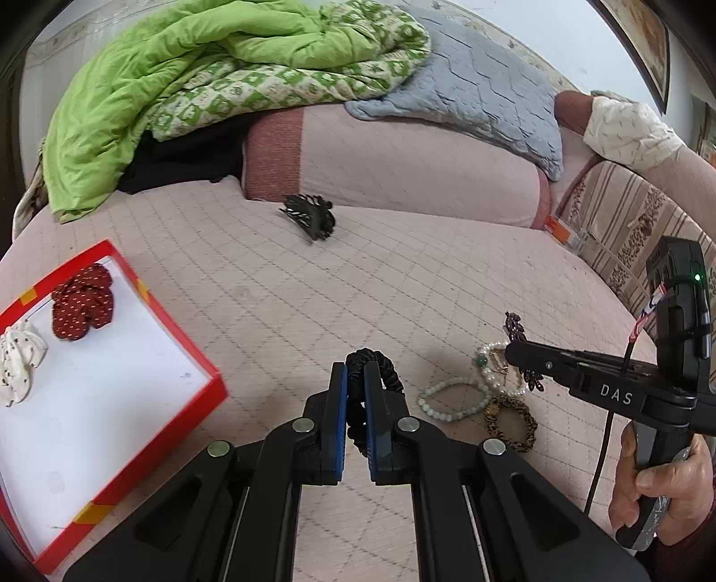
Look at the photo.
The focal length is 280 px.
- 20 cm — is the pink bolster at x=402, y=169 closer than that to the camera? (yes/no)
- no
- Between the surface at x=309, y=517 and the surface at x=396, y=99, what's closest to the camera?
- The surface at x=309, y=517 is the nearer one.
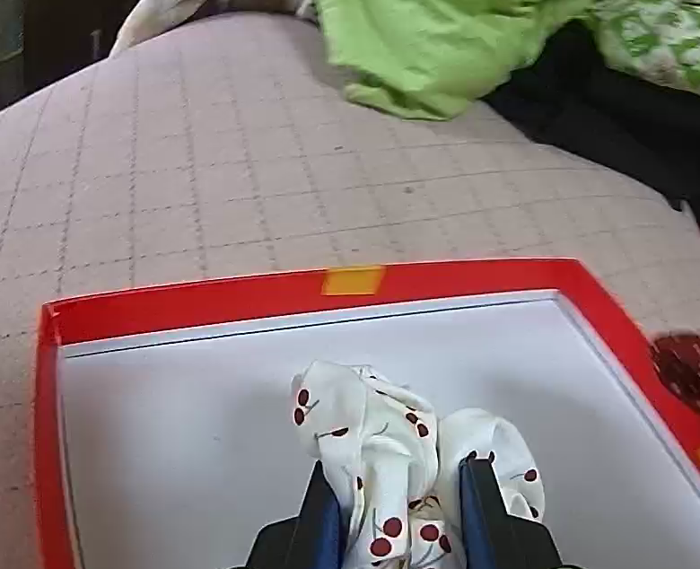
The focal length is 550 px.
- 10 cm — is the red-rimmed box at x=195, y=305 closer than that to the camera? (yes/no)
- no
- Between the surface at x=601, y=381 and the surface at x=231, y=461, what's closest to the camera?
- The surface at x=231, y=461 is the nearer one.
